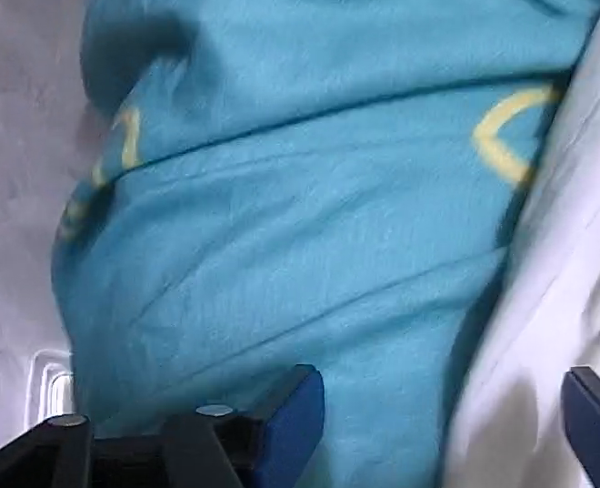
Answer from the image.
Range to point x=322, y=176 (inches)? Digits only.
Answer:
7.7
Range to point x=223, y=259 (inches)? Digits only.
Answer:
7.4
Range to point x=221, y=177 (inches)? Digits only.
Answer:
7.8
